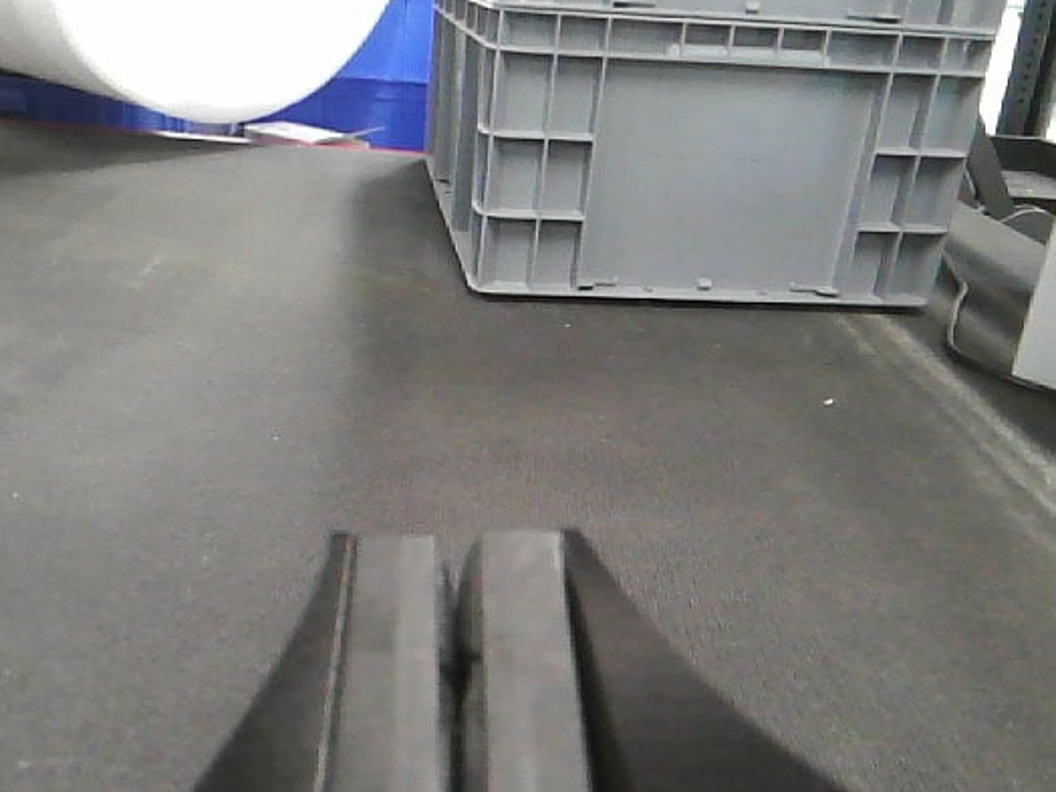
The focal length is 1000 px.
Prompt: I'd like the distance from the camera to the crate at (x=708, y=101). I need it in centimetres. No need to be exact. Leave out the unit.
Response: 80

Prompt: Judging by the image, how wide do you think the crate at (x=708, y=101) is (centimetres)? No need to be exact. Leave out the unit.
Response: 23

